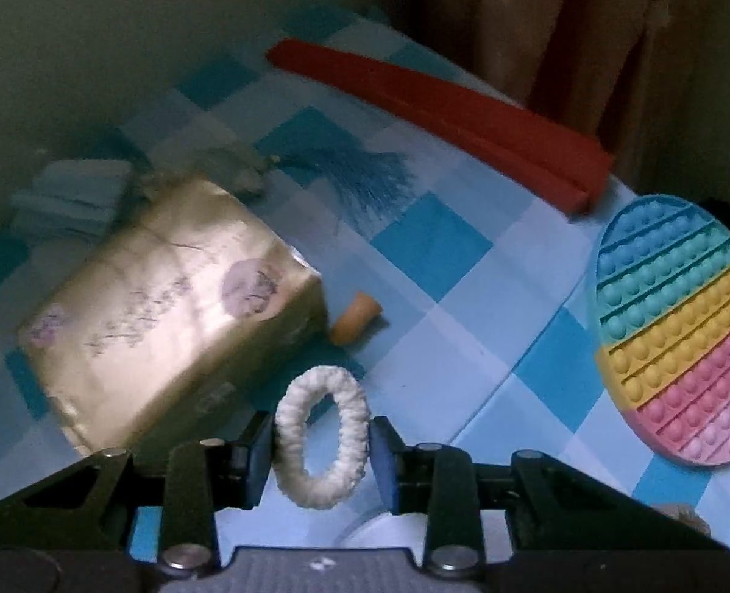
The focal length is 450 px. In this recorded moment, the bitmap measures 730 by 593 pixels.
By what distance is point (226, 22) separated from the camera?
12.43 inches

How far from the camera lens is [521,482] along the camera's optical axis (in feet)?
0.284

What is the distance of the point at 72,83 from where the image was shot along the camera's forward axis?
0.815ft

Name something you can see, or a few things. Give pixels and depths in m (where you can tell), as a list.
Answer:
- blue tassel (369, 170): 0.290 m
- white braided hair tie (319, 439)
- red folded fan (460, 110): 0.297 m
- blue checked tablecloth (434, 243): 0.271 m

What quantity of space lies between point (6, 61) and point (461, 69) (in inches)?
13.28

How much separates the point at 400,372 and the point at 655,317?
173 mm

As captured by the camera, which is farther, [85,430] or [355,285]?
[355,285]

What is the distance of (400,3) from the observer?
45.4 cm

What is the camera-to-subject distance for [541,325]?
0.253 metres

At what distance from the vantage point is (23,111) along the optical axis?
0.229 m

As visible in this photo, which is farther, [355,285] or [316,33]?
[316,33]

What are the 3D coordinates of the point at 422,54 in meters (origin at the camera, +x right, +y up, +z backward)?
(0.052, 0.203, -0.340)

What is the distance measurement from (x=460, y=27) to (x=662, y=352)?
1.316 feet

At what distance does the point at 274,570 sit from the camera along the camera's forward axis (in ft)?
0.161

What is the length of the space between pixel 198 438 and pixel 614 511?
7.56 inches

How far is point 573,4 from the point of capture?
33.9 centimetres

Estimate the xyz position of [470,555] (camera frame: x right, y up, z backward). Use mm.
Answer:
(16, -36, -56)
